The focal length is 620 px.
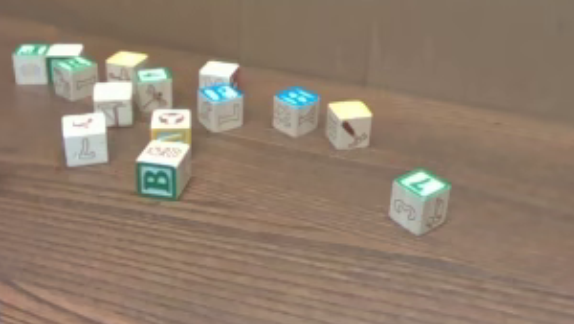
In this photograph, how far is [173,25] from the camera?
0.717 meters

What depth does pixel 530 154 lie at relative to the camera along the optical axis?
53.1 cm

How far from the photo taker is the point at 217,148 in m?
0.520

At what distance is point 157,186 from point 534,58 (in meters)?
0.367

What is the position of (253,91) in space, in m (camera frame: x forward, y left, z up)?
(0.624, 0.033, 0.072)

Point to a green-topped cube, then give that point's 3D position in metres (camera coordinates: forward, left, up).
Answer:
(419, 200), at (0.415, -0.089, -0.025)

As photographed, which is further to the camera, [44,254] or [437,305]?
[44,254]

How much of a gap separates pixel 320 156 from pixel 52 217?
0.208m

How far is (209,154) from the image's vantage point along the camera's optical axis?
0.514 meters

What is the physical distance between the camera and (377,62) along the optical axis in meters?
0.635

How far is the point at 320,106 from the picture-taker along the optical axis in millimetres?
599

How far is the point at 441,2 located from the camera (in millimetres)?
581

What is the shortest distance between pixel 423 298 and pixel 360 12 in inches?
13.19

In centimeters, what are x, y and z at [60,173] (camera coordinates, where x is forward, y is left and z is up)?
(48.0, 17.0, -0.7)

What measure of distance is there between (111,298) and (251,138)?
0.672 feet

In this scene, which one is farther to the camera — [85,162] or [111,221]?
[85,162]

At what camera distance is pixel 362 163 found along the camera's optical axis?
19.97 inches

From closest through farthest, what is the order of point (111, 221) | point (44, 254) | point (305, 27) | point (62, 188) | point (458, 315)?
point (458, 315) < point (44, 254) < point (111, 221) < point (62, 188) < point (305, 27)
